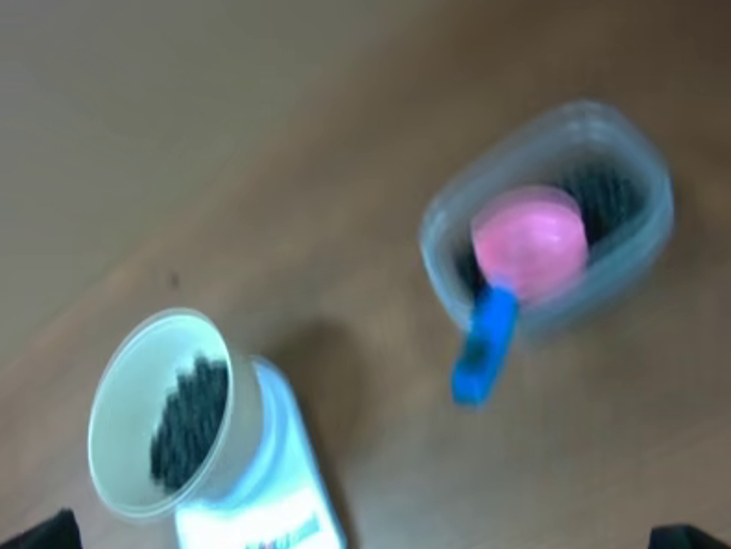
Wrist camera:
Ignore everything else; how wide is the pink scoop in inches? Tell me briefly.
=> To fit around the pink scoop, the fingers should spread 2.9 inches.
